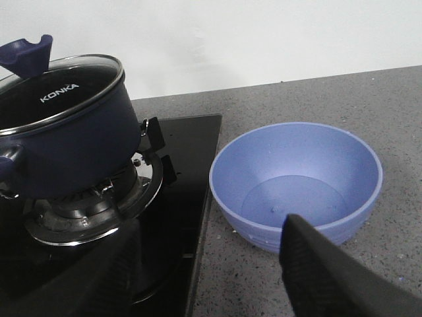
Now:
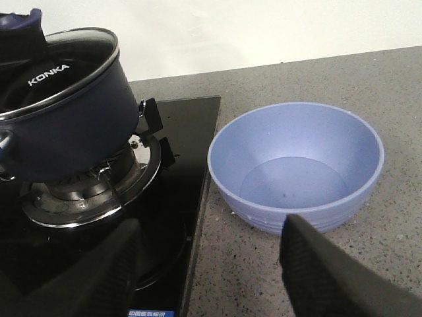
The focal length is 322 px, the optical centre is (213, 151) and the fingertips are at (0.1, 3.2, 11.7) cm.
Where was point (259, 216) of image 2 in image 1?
[260, 235]
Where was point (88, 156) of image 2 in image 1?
[92, 173]
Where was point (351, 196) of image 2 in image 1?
[352, 216]
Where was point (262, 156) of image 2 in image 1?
[263, 174]
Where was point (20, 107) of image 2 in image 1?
[30, 123]
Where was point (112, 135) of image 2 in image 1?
[116, 151]
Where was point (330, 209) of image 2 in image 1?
[330, 229]
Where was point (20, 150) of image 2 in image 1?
[28, 165]
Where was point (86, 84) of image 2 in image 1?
[92, 102]
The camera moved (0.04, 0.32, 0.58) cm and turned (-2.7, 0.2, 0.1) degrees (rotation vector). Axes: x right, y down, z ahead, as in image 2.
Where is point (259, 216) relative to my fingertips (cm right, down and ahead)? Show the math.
Same point in image 1: (260, 235)
Lens distortion: small
Without the rotation = (260, 235) rotated by (2.7, -0.2, -0.1) degrees = (258, 219)
Parallax in y = 219 - 216 = 3 px, too small to triangulate
Depth by eye: about 25.0 cm
Right of the camera = (x - centre x) * depth / focal length = (259 - 213) * 25.0 / 322 = 3.6 cm
Down from the camera = (y - centre y) * depth / focal length = (216 - 151) * 25.0 / 322 = 5.0 cm
Offset = (right, down, depth) - fingertips = (3.6, 5.0, 25.0) - (0.1, 3.2, 11.7) = (3.5, 1.8, 13.3) cm
Would closing now pinch that exact spot? no
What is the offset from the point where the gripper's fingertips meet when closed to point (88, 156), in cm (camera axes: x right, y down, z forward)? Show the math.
Same point in image 1: (92, 173)
Lens distortion: small
Without the rotation = (92, 173) rotated by (2.7, -0.2, -0.1) degrees = (91, 158)
Parallax in x = 91 - 88 = 3 px, too small to triangulate
Depth by eye: about 31.8 cm
Right of the camera = (x - centre x) * depth / focal length = (88 - 213) * 31.8 / 322 = -12.3 cm
Down from the camera = (y - centre y) * depth / focal length = (156 - 151) * 31.8 / 322 = 0.5 cm
Offset = (right, down, depth) - fingertips = (-12.3, 0.5, 31.8) - (0.1, 3.2, 11.7) = (-12.4, -2.7, 20.1) cm
Would closing now pinch that exact spot? no
